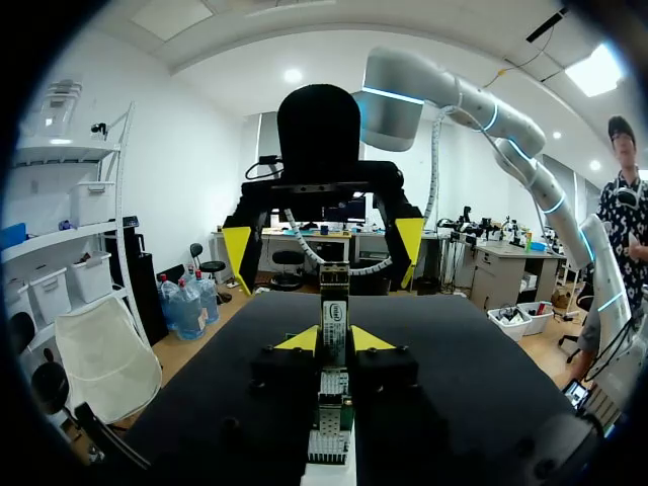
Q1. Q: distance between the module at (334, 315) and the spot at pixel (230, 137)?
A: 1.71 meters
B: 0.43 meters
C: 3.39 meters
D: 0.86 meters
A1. C

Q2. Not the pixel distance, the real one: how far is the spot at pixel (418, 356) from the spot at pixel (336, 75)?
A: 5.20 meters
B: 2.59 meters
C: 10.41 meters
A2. B

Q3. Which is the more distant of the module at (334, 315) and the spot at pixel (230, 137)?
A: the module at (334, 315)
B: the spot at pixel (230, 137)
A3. B

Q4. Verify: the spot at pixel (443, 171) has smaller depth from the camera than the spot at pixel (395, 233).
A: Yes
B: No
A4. B

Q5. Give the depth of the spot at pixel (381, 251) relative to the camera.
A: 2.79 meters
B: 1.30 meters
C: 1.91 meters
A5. A

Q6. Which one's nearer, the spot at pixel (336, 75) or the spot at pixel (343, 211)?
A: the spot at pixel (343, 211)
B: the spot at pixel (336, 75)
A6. B

